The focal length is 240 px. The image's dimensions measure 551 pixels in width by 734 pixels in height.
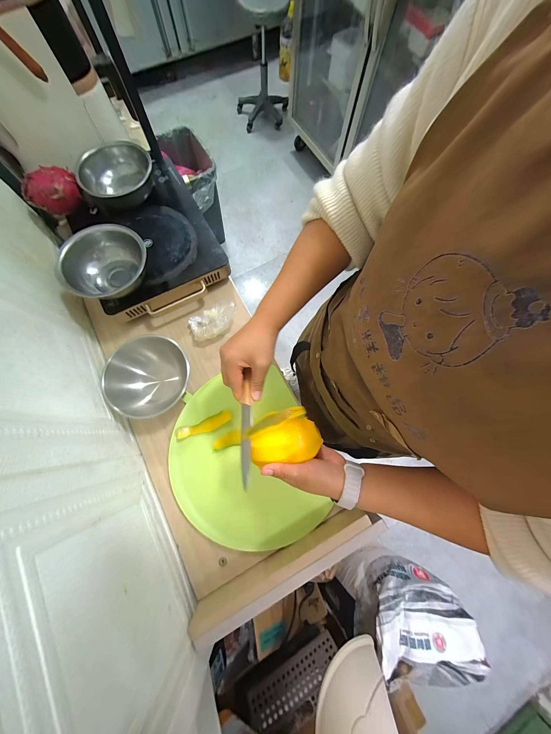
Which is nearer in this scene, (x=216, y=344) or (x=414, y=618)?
(x=216, y=344)

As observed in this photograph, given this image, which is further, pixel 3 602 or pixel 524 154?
pixel 3 602

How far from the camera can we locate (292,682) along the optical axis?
628 mm

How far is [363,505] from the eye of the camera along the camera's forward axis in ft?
1.031

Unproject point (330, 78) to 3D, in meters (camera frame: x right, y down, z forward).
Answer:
(0.312, -1.628, 1.345)

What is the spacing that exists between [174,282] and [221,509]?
47.2 cm

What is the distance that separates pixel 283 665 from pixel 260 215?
2121mm

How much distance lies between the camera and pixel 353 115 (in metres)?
1.230

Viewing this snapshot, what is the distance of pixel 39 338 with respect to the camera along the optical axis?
0.390 meters

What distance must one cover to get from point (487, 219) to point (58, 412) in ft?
1.638

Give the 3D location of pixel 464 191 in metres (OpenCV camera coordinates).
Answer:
(0.110, -0.102, 0.139)

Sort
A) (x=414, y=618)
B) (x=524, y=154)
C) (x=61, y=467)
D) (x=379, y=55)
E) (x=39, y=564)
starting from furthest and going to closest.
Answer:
(x=379, y=55)
(x=414, y=618)
(x=61, y=467)
(x=39, y=564)
(x=524, y=154)

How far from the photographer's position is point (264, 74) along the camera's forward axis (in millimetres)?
1717

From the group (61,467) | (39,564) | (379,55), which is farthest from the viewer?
(379,55)

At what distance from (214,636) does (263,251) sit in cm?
168.9

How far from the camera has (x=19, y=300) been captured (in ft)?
1.275

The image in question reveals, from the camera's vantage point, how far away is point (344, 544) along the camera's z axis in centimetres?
40.3

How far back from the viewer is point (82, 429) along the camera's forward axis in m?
0.368

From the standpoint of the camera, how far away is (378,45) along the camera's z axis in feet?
3.303

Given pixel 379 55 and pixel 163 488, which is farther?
pixel 379 55

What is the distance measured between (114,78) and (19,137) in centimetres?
29.6

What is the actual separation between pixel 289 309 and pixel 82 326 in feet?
1.555

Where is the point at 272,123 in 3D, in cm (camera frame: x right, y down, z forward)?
(-2.4, -192.9, 188.7)
